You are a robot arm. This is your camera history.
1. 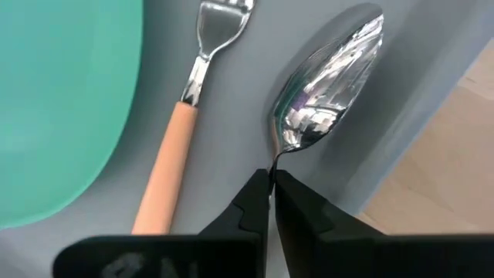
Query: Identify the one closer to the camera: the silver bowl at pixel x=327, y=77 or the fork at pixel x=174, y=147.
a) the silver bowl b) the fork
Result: a
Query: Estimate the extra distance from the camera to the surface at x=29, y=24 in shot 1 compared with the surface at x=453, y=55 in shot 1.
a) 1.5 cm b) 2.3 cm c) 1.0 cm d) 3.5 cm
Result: d
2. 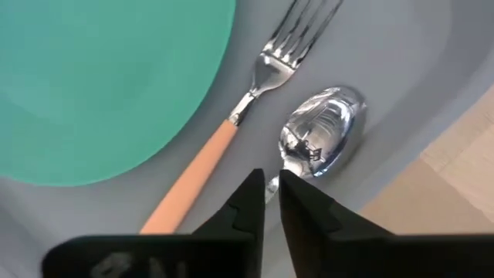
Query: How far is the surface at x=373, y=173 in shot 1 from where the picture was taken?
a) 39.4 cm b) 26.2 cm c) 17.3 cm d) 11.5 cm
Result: d
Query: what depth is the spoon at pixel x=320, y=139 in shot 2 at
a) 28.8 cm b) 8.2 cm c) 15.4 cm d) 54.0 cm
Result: c
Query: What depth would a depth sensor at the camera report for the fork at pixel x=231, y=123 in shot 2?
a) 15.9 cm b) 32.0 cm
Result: a
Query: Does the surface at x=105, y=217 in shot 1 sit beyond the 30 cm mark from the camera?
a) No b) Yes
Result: a
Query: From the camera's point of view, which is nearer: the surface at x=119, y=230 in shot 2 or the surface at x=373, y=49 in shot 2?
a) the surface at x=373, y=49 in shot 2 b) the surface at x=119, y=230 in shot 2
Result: a
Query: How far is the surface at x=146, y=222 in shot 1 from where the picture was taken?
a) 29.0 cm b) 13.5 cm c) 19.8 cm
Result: b
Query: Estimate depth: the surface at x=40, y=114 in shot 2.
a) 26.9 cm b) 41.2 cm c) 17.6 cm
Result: c
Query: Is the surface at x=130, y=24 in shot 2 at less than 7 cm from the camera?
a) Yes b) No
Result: b
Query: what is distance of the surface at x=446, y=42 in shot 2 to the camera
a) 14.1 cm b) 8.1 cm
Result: a
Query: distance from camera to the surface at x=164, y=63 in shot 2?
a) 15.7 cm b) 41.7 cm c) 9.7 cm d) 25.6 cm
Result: a
